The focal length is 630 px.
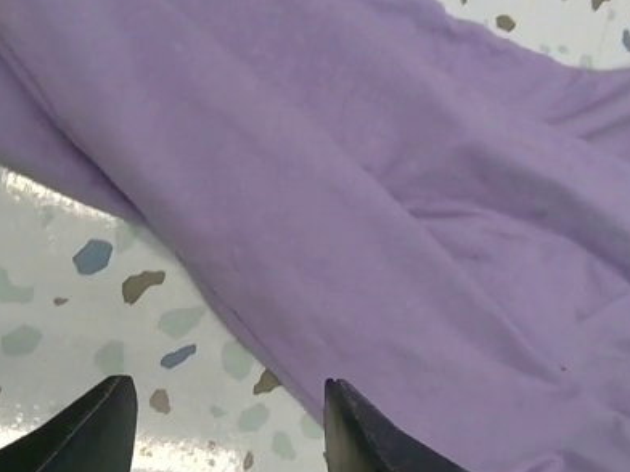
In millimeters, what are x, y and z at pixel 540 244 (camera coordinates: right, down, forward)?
(127, 6, 366)

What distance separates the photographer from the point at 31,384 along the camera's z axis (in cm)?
22.0

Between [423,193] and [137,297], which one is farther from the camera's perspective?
[423,193]

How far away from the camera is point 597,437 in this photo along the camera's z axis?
382 millimetres

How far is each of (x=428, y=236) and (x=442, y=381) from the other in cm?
7.6

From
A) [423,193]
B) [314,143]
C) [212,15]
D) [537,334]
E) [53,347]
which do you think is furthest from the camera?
[537,334]

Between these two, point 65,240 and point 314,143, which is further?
point 314,143

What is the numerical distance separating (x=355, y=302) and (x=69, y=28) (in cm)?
16.9

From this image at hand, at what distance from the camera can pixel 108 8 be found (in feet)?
0.769

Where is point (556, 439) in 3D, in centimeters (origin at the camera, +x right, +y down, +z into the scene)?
(14.1, 11.9, 36.8)

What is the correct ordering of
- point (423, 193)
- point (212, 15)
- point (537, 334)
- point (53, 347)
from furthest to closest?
point (537, 334)
point (423, 193)
point (212, 15)
point (53, 347)

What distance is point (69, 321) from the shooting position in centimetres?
22.8

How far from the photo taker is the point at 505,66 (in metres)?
0.346

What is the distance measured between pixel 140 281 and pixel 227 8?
11.6 centimetres

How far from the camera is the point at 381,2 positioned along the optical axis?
301 millimetres

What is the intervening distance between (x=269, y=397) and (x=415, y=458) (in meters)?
0.187

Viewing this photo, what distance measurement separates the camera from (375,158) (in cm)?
30.3

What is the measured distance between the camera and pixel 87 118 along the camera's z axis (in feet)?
0.754

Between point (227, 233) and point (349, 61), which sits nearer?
point (227, 233)

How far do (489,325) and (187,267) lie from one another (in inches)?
6.72

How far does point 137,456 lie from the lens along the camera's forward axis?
24.2 cm

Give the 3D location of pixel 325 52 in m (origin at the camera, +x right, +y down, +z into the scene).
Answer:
(0.004, -0.081, 0.286)

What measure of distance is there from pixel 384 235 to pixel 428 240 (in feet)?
0.079
